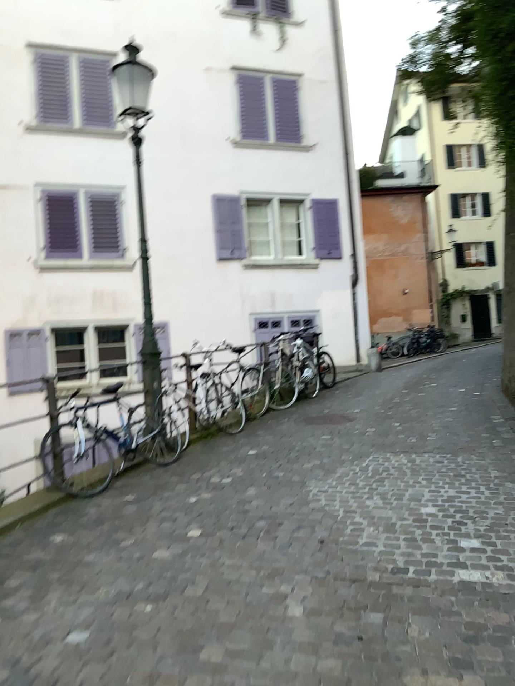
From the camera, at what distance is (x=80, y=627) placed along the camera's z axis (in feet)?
8.30

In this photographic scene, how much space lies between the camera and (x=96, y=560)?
324 centimetres

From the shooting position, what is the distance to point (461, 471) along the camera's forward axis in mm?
4488

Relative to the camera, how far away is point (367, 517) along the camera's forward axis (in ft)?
12.1

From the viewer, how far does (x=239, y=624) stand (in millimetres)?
2488

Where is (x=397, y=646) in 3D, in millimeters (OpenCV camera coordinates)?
(561, 1238, 2287)

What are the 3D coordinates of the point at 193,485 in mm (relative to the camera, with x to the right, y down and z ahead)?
(-505, 1196, 4586)

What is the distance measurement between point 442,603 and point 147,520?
79.4 inches

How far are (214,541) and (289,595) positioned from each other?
31.9 inches

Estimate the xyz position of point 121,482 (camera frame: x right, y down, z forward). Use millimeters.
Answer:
(-1123, 1217, 4750)

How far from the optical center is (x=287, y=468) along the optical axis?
4859mm

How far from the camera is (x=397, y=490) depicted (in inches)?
163

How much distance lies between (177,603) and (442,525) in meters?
1.69

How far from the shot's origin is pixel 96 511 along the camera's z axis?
13.3ft

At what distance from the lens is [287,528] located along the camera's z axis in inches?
141
